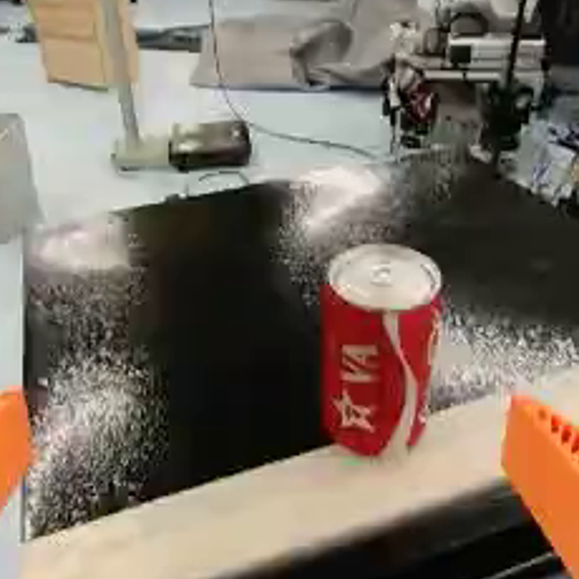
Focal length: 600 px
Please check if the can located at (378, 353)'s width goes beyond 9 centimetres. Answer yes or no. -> No
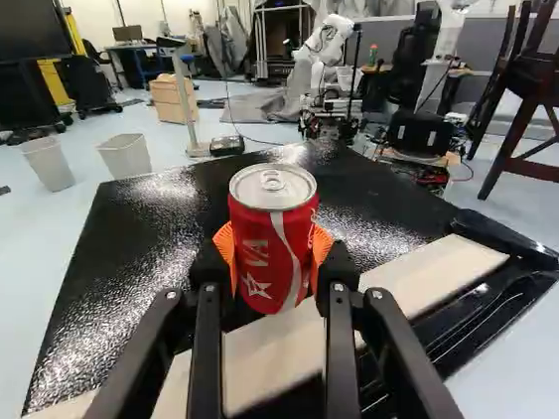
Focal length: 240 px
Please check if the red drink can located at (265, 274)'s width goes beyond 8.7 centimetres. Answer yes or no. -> No
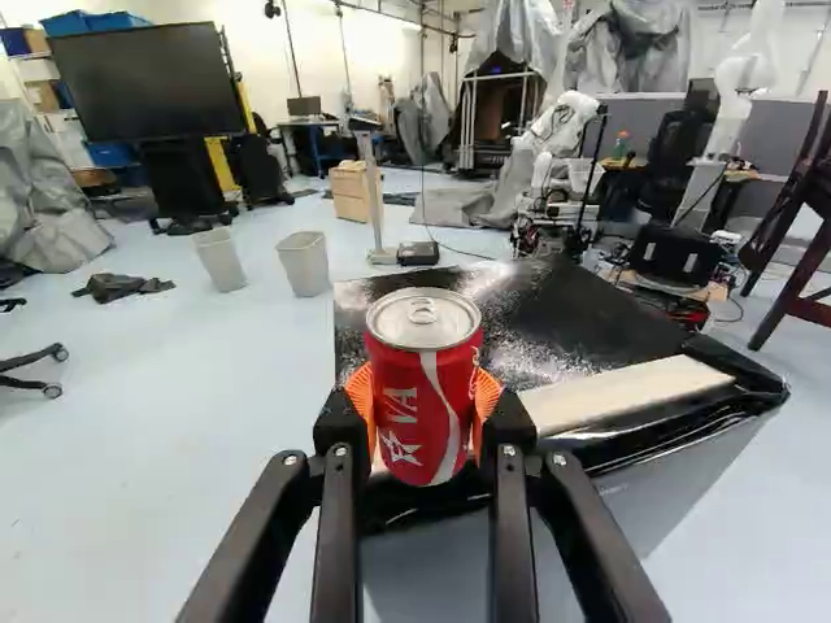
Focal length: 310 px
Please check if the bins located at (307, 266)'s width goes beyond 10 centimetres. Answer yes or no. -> Yes
